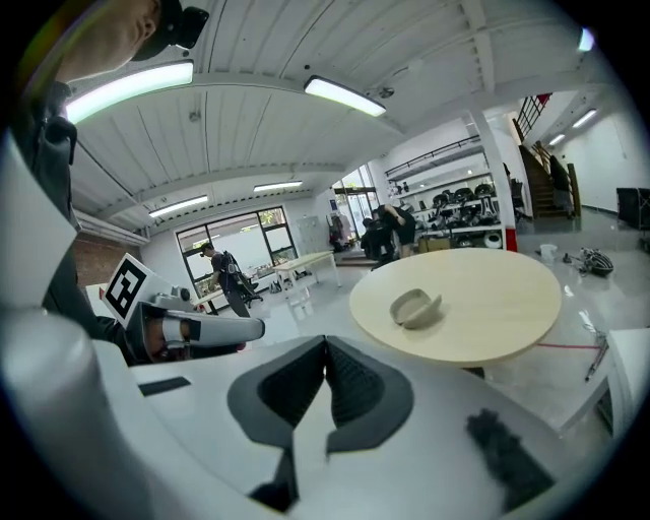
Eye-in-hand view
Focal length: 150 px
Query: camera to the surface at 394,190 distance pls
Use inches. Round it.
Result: ~113 inches
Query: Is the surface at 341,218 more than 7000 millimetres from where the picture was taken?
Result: No
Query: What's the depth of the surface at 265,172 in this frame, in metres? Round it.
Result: ~2.84 metres
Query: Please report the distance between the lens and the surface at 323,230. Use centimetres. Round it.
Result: ~559 centimetres
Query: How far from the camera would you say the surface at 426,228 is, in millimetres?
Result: ~2711 millimetres
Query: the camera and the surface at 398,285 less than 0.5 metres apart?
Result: No
